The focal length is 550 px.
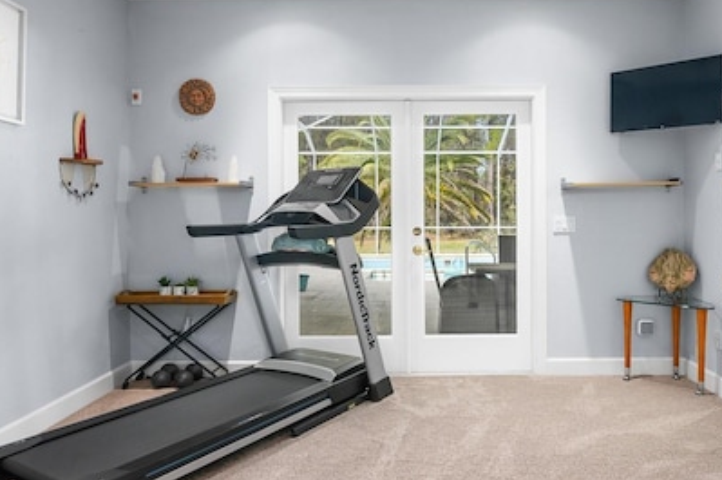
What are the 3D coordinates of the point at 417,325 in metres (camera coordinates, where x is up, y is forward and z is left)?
(-0.65, 4.16, -0.44)

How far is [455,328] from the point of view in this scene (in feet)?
13.6

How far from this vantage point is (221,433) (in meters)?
2.65

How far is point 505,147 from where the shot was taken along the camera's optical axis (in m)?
4.08

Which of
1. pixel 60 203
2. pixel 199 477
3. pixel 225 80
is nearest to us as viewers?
pixel 199 477

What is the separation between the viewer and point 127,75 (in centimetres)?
418

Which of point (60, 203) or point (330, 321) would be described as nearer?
point (60, 203)

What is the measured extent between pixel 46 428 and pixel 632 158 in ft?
13.7

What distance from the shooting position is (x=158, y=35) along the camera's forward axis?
4.15 m

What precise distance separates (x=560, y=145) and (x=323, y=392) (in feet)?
7.90

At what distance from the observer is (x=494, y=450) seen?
109 inches

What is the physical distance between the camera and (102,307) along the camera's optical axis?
3909 millimetres

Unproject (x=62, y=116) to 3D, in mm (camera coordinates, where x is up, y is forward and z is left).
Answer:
(746, 3487, 1785)

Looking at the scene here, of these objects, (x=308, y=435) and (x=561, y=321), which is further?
(x=561, y=321)

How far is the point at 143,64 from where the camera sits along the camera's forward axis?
4167 millimetres

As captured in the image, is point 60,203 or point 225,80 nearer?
point 60,203

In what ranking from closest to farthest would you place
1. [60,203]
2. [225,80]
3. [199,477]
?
[199,477] → [60,203] → [225,80]

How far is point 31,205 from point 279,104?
5.61 feet

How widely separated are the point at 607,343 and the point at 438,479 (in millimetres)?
2102

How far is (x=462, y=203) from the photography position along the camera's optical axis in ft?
13.4

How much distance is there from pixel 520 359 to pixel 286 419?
1948 mm

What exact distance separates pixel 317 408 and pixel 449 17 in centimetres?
286

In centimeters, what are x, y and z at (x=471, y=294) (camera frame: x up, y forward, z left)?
(-41, 412, -85)
